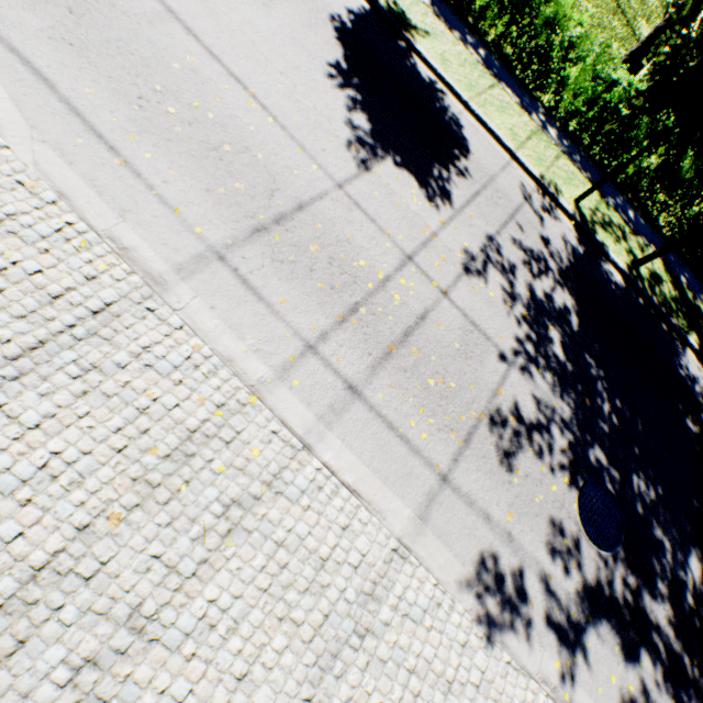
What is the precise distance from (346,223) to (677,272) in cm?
1080

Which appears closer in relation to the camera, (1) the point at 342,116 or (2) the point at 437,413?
(2) the point at 437,413

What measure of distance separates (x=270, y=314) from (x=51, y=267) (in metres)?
2.50

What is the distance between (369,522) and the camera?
4.44 metres

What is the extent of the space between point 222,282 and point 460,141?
7041 millimetres

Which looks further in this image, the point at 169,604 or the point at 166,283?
the point at 166,283

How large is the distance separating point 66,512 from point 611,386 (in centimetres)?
925

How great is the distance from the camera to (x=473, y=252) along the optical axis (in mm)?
7180

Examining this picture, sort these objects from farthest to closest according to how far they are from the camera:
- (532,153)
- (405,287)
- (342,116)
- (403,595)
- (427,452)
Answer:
(532,153)
(342,116)
(405,287)
(427,452)
(403,595)

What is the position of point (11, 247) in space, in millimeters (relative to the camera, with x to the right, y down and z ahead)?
(-3778, -1154, 3906)

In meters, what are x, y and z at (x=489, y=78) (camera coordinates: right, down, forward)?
(3.90, -7.73, 9.95)

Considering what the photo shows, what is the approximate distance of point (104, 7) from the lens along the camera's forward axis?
561cm

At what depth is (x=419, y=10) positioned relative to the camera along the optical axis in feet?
31.7

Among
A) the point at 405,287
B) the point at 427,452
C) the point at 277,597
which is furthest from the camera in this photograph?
the point at 405,287

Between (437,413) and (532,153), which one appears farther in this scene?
(532,153)

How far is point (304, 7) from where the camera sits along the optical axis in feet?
25.5

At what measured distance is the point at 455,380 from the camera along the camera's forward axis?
5.83 meters

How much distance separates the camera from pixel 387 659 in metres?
3.97

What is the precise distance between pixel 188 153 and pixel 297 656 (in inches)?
261

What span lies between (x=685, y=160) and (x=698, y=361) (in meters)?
5.53

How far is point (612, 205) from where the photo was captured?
33.9ft

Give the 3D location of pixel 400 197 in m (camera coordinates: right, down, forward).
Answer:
(0.95, -3.01, 6.85)

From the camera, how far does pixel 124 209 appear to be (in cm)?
459
